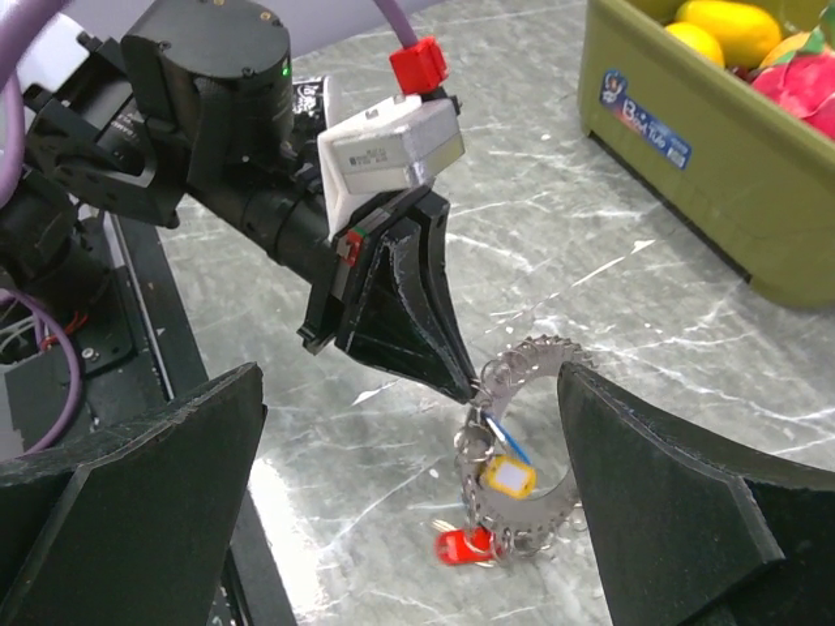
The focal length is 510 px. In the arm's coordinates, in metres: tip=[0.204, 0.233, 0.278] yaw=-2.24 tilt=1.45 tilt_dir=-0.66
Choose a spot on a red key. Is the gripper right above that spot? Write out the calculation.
Red key: pixel (457, 548)
Where the gripper would land: (452, 533)
Error right in the image ≈ 0.002 m
Error up in the image ≈ -0.010 m
Image right, in the arm's axes = (cos(yaw), sin(yaw)) = (cos(-2.24), sin(-2.24)) = (-0.620, -0.784)
Image up, in the arm's axes = (-sin(yaw), cos(yaw)) = (0.784, -0.620)
Move = error right * image right + error up * image up = 0.002 * (-0.620, -0.784) + (-0.010) * (0.784, -0.620) = (-0.009, 0.005) m
New position = tip + move = (0.204, 0.233) + (-0.009, 0.005) = (0.195, 0.238) m
Distance to move = sqrt((-0.009)^2 + 0.005^2) = 0.010 m
Lined up (within 0.02 m)? 0.010 < 0.02, so yes
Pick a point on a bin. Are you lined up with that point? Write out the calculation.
Bin: pixel (744, 168)
Where the gripper would land: (452, 533)
Error right in the image ≈ 0.237 m
Error up in the image ≈ 0.242 m
Image right, in the arm's axes = (cos(yaw), sin(yaw)) = (cos(-2.24), sin(-2.24)) = (-0.620, -0.784)
Image up, in the arm's axes = (-sin(yaw), cos(yaw)) = (0.784, -0.620)
Move = error right * image right + error up * image up = 0.237 * (-0.620, -0.784) + 0.242 * (0.784, -0.620) = (0.043, -0.336) m
New position = tip + move = (0.204, 0.233) + (0.043, -0.336) = (0.247, -0.103) m
Distance to move = sqrt(0.043^2 + (-0.336)^2) = 0.339 m
Lined up (within 0.02 m)? 0.339 >= 0.02, so no
